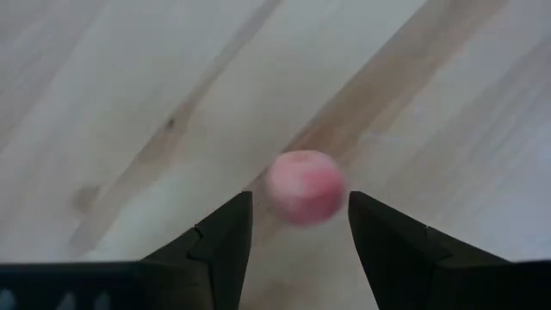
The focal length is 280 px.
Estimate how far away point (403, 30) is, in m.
0.12
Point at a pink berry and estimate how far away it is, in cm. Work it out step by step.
Location: (303, 184)
Edges: (265, 187), (345, 187)
Span in pixels = 345 - 265 = 80 px
True span: about 3.8 cm
Distance = focal length * true span / span in pixels = 280 * 3.8 / 80 = 13.3 cm
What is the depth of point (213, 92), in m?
0.12
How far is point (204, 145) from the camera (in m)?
0.13
